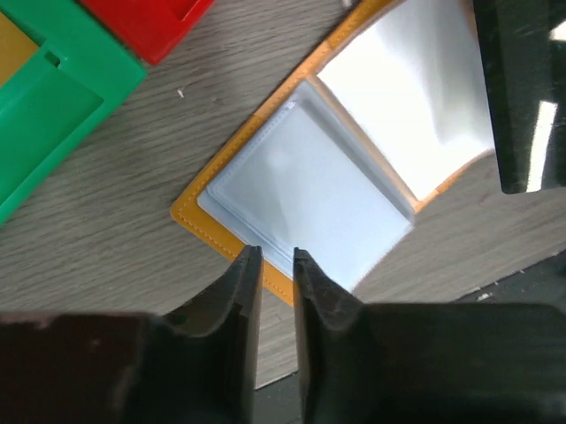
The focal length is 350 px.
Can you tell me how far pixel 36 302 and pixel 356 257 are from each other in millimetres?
152

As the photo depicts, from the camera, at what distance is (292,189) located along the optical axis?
0.160 meters

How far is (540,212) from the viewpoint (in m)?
0.228

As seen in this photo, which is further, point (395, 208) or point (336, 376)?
point (395, 208)

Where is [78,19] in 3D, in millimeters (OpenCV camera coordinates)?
(-48, -46, 80)

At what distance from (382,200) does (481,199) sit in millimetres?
77

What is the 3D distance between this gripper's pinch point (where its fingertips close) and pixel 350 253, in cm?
4.9

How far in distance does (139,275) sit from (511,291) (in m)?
0.250

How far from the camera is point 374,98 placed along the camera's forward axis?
0.513 feet

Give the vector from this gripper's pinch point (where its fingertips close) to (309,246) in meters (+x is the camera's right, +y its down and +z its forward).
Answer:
(0.016, -0.002, 0.023)

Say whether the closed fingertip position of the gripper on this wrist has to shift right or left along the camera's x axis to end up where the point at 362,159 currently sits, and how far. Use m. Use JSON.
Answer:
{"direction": "right", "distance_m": 0.040}

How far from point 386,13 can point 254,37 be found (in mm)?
56

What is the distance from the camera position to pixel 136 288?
164mm

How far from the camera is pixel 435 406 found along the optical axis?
0.029m

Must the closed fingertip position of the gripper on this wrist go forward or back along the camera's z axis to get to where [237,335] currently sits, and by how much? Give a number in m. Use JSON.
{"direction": "back", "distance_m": 0.084}

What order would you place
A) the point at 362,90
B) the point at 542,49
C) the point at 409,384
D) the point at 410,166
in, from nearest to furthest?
the point at 409,384, the point at 542,49, the point at 362,90, the point at 410,166

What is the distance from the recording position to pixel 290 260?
0.172m

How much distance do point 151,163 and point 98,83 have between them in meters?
0.052

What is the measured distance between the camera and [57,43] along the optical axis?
0.081m

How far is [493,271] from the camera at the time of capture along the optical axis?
235 millimetres

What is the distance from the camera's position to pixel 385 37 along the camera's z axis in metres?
0.147

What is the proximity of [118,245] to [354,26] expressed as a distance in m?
0.140

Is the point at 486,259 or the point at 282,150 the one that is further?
the point at 486,259

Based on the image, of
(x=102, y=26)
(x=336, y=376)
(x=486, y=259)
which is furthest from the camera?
(x=486, y=259)

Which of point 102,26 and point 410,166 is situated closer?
point 102,26

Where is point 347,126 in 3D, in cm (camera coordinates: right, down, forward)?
(2.9, -3.9, 15.7)

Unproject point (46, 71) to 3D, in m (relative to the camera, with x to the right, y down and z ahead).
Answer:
(-0.060, -0.036, 0.087)
